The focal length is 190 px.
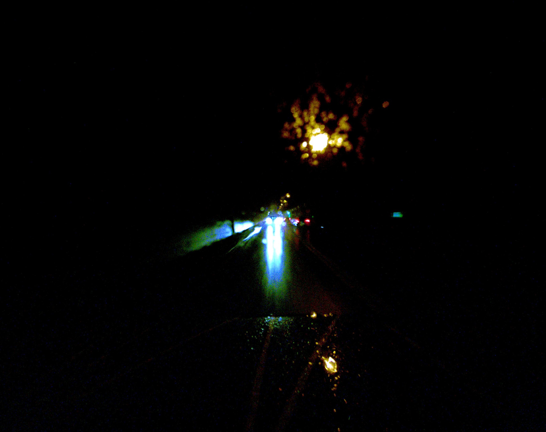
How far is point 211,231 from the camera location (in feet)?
34.0

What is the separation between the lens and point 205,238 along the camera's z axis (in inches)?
367

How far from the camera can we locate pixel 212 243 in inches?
397

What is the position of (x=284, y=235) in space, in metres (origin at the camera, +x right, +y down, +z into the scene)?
(0.91, 1.47, 15.99)

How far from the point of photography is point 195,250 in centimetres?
791

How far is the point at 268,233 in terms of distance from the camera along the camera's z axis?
1860cm

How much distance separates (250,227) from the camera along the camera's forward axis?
2470 cm

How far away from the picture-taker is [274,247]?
1014 cm

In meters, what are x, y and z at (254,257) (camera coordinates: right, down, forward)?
(-0.79, 1.62, 7.93)

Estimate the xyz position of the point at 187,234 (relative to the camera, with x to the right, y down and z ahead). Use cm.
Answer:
(-341, 65, 756)

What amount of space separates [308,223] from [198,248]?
52.8 ft

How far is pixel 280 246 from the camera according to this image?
10314 mm

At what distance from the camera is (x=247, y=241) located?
13073 mm

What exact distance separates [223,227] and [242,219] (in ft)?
24.7
